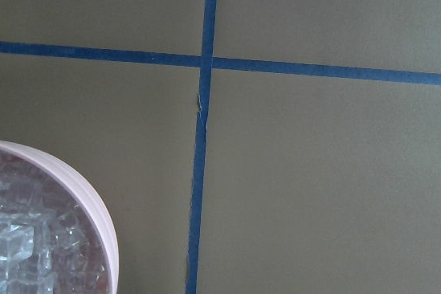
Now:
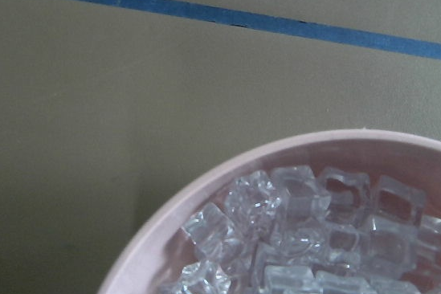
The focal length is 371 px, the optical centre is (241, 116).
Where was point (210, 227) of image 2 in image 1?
out of view
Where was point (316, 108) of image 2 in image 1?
[22, 104]
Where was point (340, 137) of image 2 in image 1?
out of view
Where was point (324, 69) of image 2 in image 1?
[25, 76]
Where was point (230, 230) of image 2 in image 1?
out of view
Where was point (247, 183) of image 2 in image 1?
out of view
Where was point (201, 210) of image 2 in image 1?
out of view
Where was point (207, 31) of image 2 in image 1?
out of view
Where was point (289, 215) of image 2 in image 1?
out of view
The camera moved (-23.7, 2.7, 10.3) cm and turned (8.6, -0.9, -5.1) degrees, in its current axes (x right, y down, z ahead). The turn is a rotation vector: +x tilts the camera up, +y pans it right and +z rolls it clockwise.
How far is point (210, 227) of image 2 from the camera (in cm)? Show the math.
In image 1: out of view, so can't triangulate
Depth by eye ~ 17.4 cm
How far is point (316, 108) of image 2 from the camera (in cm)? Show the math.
In image 1: (22, 104)
Lens distortion: small
Corrected for the turn = (22, 104) rotated by (-8.6, 0.9, 5.1) degrees = (29, 141)
Shift in x = 29 - 316 = -287 px
Pixels from centre = 29 - 241 = -212 px
Depth = (focal length * move right - pixels from centre * move ahead) / shift = (371 * (-23.7) - (-212) * 10.3) / (-287) = (-8792.7 - (-2183.6)) / (-287) = -6609.1 / (-287) = 23.0 cm
